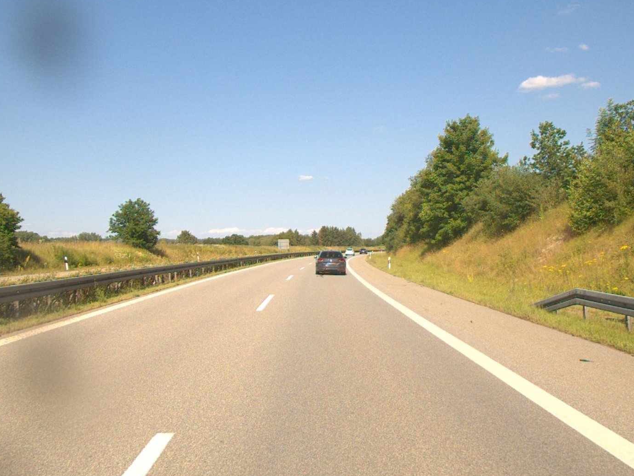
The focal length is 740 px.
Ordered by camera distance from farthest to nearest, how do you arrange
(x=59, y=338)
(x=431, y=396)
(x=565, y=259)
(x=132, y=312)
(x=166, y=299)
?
(x=565, y=259), (x=166, y=299), (x=132, y=312), (x=59, y=338), (x=431, y=396)

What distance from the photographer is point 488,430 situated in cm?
635

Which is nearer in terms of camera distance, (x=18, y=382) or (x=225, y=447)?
(x=225, y=447)

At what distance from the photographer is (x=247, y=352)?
1089cm

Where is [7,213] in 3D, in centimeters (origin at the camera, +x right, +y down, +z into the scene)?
(-2328, -175, 5609)

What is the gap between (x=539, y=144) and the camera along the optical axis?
48.5m

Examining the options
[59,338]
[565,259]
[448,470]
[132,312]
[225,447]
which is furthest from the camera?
[565,259]

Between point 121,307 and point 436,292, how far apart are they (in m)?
12.0

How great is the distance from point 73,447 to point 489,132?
63.2m

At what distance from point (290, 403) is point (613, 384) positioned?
3.89m

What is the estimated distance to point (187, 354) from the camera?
10659 millimetres

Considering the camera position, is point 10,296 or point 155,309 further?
point 155,309

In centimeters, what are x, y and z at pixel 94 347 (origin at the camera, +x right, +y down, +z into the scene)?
(-341, 159, 1140)

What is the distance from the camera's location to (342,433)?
6090mm

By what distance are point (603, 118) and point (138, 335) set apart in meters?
32.7

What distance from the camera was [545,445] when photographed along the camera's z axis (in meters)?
5.90

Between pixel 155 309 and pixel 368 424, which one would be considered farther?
pixel 155 309

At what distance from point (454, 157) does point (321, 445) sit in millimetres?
59223

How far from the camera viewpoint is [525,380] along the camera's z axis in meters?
8.76

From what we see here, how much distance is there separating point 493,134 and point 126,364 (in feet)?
193

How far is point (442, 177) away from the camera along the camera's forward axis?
63.6m

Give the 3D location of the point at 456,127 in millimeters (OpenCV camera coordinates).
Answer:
(12045, -9007, 64029)

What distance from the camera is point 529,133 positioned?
48.3 metres
